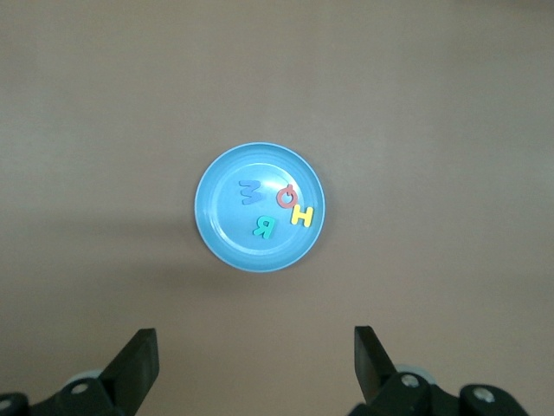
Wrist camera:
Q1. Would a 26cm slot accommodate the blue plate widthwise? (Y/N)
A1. Y

